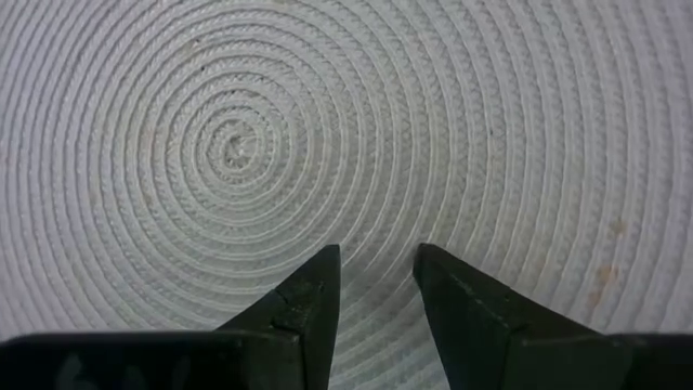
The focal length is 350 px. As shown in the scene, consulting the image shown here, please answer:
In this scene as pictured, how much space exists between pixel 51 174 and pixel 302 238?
99 millimetres

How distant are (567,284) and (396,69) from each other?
75 millimetres

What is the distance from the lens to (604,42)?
9.4 cm

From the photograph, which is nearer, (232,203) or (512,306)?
(512,306)

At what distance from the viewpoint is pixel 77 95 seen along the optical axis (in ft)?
0.405

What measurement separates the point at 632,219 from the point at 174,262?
13.5 centimetres

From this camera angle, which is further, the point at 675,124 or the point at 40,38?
the point at 40,38

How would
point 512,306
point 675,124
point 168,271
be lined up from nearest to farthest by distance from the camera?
1. point 512,306
2. point 675,124
3. point 168,271

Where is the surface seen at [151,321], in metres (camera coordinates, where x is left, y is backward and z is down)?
(0.068, -0.118, 0.042)

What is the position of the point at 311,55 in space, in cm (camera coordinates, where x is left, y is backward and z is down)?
(1.2, -10.9, -4.4)

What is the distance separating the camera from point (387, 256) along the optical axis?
0.101 metres

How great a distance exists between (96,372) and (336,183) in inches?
2.96

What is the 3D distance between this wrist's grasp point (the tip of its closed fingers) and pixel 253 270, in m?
0.040

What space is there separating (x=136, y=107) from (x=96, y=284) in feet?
0.209

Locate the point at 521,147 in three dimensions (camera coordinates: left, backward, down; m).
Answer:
(-0.047, -0.096, -0.014)

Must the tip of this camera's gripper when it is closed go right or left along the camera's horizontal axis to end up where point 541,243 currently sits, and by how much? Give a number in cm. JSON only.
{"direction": "right", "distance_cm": 4.1}

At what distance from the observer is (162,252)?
0.118 meters

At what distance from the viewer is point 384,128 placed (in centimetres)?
10.3

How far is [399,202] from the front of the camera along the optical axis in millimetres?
101

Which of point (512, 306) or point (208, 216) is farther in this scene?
point (208, 216)

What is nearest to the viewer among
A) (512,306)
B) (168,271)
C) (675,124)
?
(512,306)

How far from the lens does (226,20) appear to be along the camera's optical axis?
115mm

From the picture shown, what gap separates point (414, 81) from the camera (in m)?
0.102

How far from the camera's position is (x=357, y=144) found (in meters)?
0.104

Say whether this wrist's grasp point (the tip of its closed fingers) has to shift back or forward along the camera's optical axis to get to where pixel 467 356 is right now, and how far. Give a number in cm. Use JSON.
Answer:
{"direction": "back", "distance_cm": 3.6}

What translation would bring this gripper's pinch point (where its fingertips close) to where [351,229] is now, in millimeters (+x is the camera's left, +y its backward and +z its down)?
(10, 6, -10)

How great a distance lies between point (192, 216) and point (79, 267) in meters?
0.048
